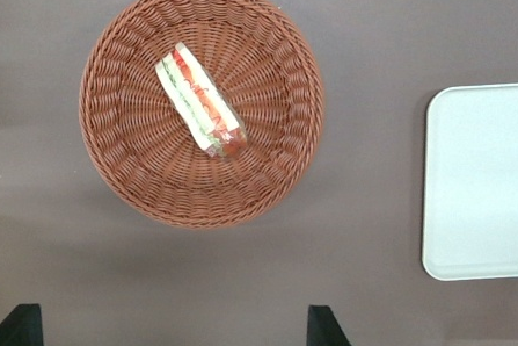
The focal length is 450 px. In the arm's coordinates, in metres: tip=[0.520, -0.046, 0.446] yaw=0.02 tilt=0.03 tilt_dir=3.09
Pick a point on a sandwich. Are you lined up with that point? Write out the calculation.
Sandwich: at (199, 101)
Spot straight below the gripper: (211, 152)
Offset right in the picture ~ -0.009 m
Offset up in the picture ~ 0.069 m
Picture right, in the arm's axes = (cos(yaw), sin(yaw)) = (cos(0.02), sin(0.02)) = (1.000, 0.020)
Picture up, in the arm's axes = (-sin(yaw), cos(yaw)) = (-0.020, 1.000)
Move = offset right * picture right + offset up * picture up = -0.009 * (1.000, 0.020) + 0.069 * (-0.020, 1.000) = (-0.010, 0.069) m
Goal = tip + move = (0.520, -0.046) + (-0.010, 0.069) = (0.510, 0.023) m
Distance to move = sqrt((-0.010)**2 + 0.069**2) = 0.070 m
Lined up (within 0.02 m)? 0.070 >= 0.02, so no
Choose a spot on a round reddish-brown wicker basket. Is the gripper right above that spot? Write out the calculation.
Round reddish-brown wicker basket: at (116, 150)
Spot straight below the gripper: (211, 152)
Offset right in the picture ~ -0.121 m
Offset up in the picture ~ 0.007 m
Picture right, in the arm's axes = (cos(yaw), sin(yaw)) = (cos(0.02), sin(0.02)) = (1.000, 0.020)
Picture up, in the arm's axes = (-sin(yaw), cos(yaw)) = (-0.020, 1.000)
Move = offset right * picture right + offset up * picture up = -0.121 * (1.000, 0.020) + 0.007 * (-0.020, 1.000) = (-0.121, 0.005) m
Goal = tip + move = (0.520, -0.046) + (-0.121, 0.005) = (0.399, -0.041) m
Distance to move = sqrt((-0.121)**2 + 0.005**2) = 0.121 m
Lined up (within 0.02 m)? 0.121 >= 0.02, so no
